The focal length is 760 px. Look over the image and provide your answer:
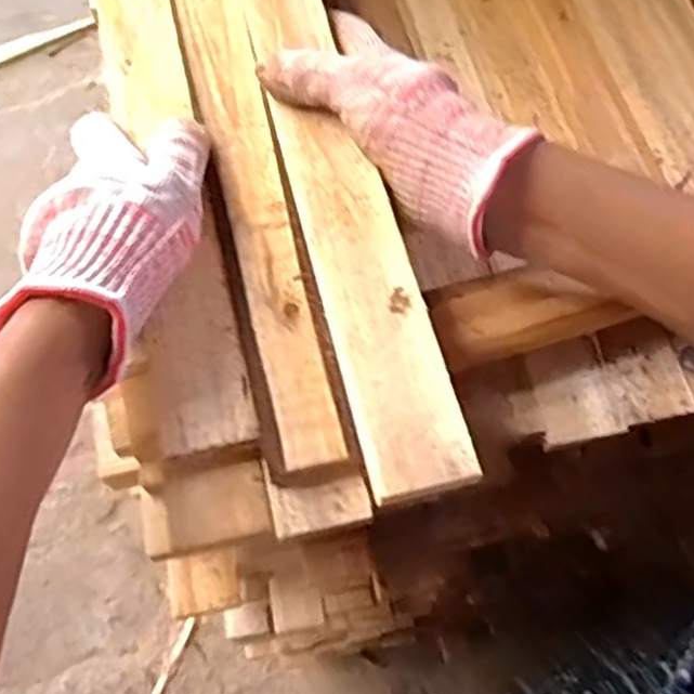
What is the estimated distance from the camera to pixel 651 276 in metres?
0.342

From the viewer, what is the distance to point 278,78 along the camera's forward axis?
367mm

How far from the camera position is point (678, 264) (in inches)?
13.14

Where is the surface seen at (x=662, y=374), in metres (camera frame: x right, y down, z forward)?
(0.171, 0.013, 0.420)

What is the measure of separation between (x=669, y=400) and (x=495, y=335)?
108 millimetres

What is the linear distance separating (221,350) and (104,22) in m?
0.220

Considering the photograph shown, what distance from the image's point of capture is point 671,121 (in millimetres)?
490

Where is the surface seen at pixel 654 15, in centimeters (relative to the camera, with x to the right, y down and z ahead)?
(21.9, -23.8, 52.7)

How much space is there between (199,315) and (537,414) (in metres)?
0.187

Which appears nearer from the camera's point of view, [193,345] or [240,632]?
[193,345]

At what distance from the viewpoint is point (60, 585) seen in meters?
1.360

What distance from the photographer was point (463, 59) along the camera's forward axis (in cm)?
50.5

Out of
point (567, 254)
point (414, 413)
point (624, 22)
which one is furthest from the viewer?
point (624, 22)

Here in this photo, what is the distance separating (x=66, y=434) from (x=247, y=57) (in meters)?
0.232

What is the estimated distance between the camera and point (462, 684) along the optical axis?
130.8 cm

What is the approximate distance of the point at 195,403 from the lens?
325 mm

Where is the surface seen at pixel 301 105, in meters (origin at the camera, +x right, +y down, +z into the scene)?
(-0.023, -0.123, 0.372)

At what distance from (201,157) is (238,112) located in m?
0.048

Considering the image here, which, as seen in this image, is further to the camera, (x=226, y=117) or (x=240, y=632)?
(x=240, y=632)

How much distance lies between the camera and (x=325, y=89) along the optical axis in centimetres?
35.8

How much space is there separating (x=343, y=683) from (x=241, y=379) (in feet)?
3.655

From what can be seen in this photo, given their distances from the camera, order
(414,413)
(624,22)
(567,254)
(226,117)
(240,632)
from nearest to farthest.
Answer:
(414,413) < (567,254) < (226,117) < (624,22) < (240,632)
